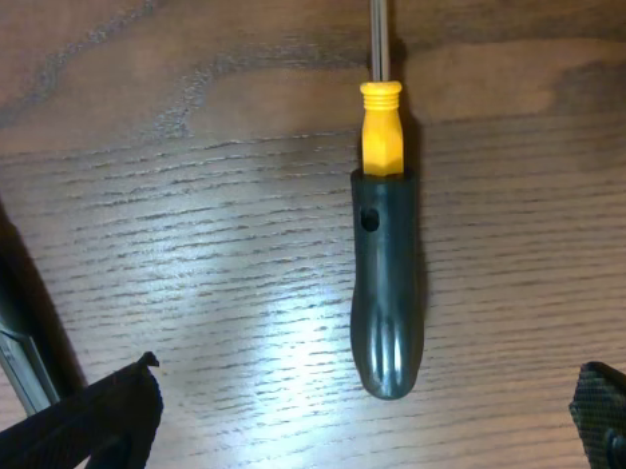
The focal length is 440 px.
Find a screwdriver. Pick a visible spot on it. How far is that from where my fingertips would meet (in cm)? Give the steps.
Where the fingertips would meet: pixel (361, 397), depth ≈ 9.5 cm
Screwdriver: pixel (385, 298), depth ≈ 12.6 cm
Ahead = object depth - fingertip depth = 12.6 - 9.5 = 3.1 cm
Right of the fingertips ≈ 0.7 cm
Down from the fingertips ≈ -1.7 cm
Distance = √(ahead² + right² + down²) = √(3.1² + 0.7² + (-1.7)²) = 3.6 cm
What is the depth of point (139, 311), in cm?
15.2
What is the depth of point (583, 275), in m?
0.143
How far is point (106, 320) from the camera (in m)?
0.153
